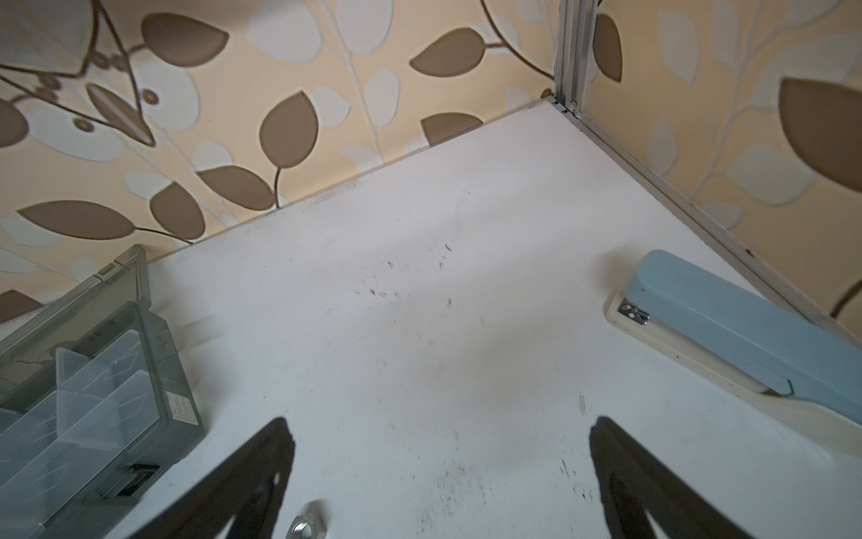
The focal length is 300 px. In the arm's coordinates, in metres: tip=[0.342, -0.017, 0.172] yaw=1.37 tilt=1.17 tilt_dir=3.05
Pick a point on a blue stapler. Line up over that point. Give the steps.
Blue stapler: pixel (794, 369)
Going straight down, the gripper lands at: (496, 490)
Gap right in the image ≈ 0.183 m
Gap up in the image ≈ 0.047 m
Image right, in the arm's axes = (cos(yaw), sin(yaw)) = (cos(1.37), sin(1.37)) = (0.199, 0.980)
Image up, in the arm's axes = (-sin(yaw), cos(yaw)) = (-0.980, 0.199)
Move = gap right * image right + gap up * image up = 0.183 * (0.199, 0.980) + 0.047 * (-0.980, 0.199) = (-0.010, 0.189) m
New position = tip + move = (0.342, -0.017) + (-0.010, 0.189) = (0.332, 0.172) m
Length of the move = sqrt((-0.010)^2 + 0.189^2) = 0.189 m
Lined up before the move (within 0.02 m)? 0.189 >= 0.02, so no
